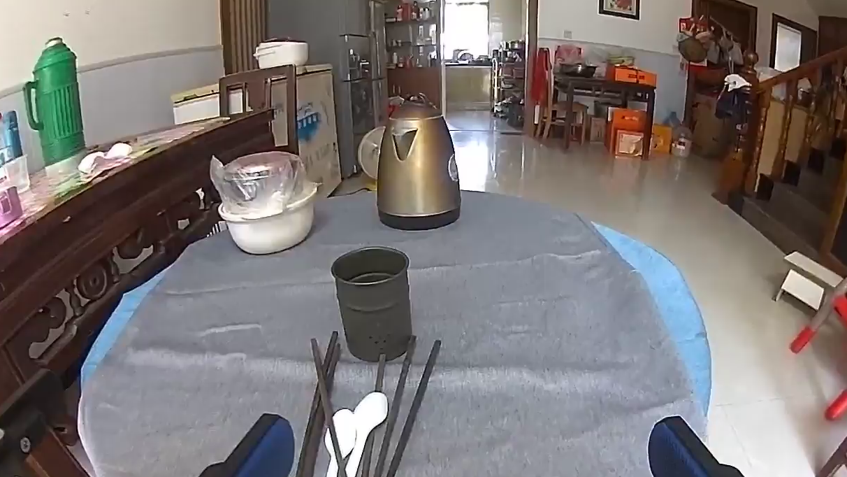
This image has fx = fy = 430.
<question>Longest visible extent of the dark utensil cup? I need it in m.</question>
<answer>I make the dark utensil cup about 0.121 metres.</answer>
<question>Tell me how far into the scene the dark chopstick near (416,403) sits, measured from the camera. I need it in m.</question>
<answer>The camera is 0.397 metres from the dark chopstick near (416,403).</answer>
<question>What is the depth value of the dark utensil cup? I need it in m.</question>
<answer>That's 0.407 metres.</answer>
<question>What distance is the plastic-wrapped lid from the camera at? I need it in m.</question>
<answer>Roughly 0.610 metres.</answer>
<question>For my lab report, what is the width of the dark utensil cup? I need it in m.</question>
<answer>Around 0.072 metres across.</answer>
<question>what's the real distance the dark utensil cup near (374,292) to the plastic-wrapped lid near (257,184)
I need it in m.</question>
<answer>About 0.359 metres.</answer>
